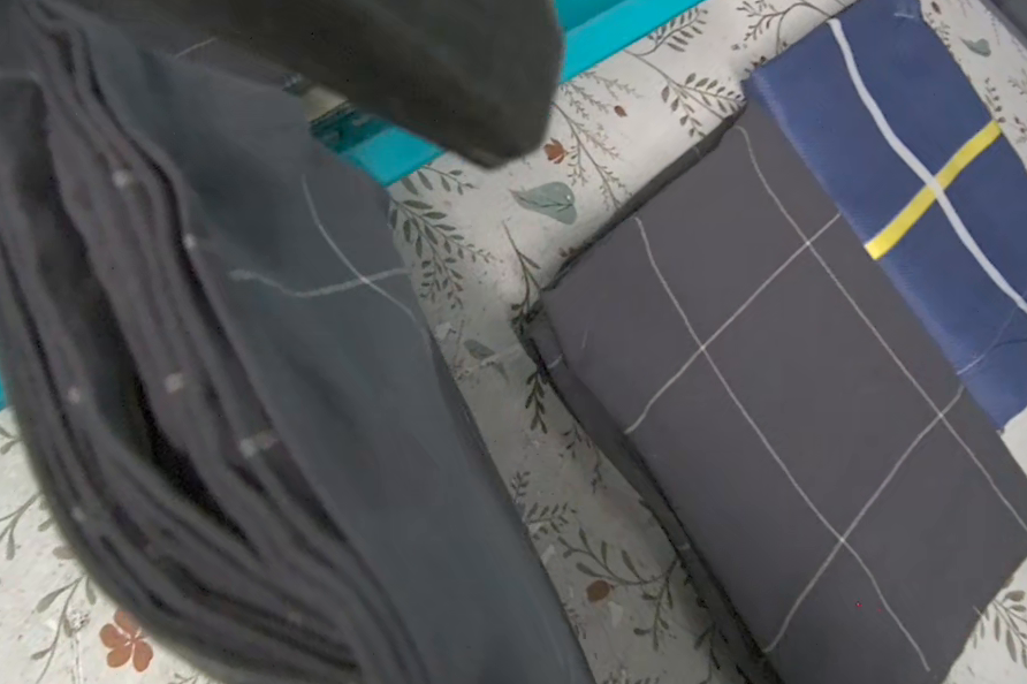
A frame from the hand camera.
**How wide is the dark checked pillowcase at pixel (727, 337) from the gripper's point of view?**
Around 23.5 centimetres across.

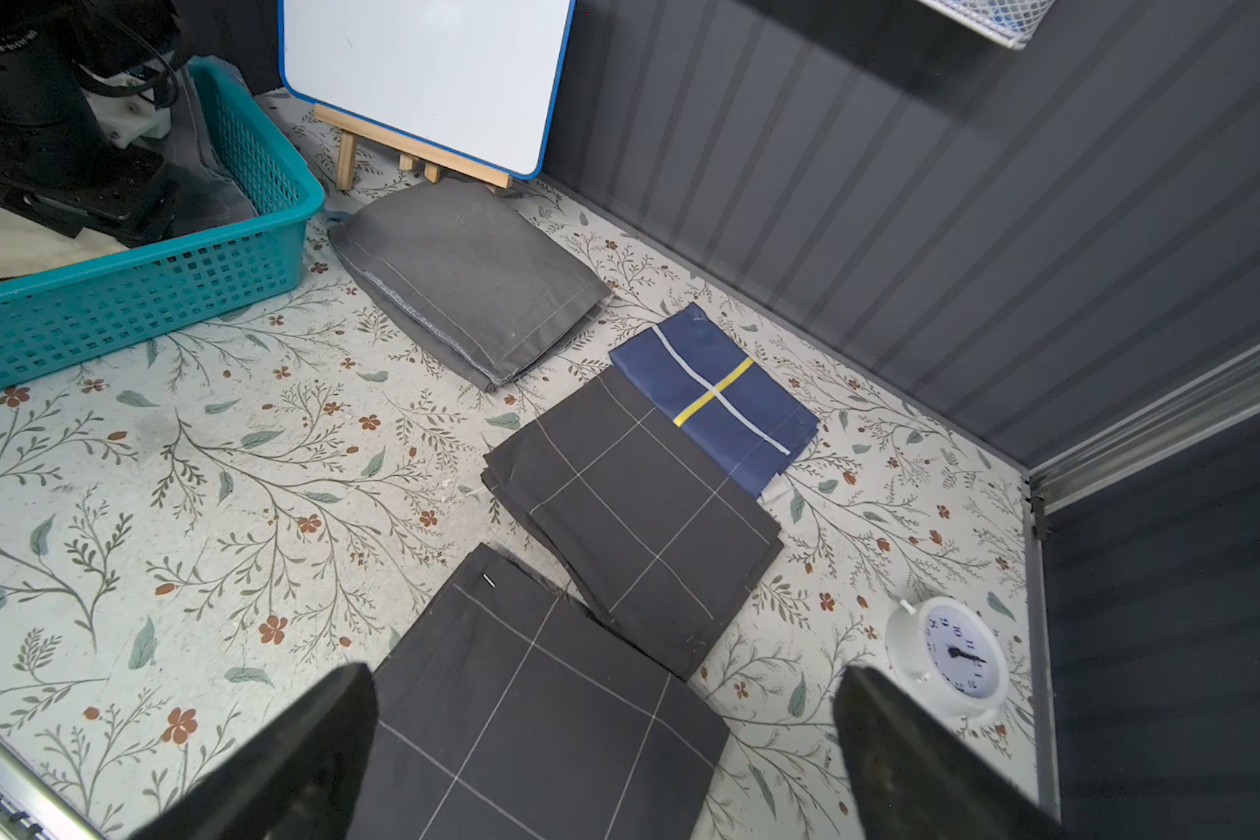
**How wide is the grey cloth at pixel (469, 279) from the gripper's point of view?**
Around 17.9 centimetres across.

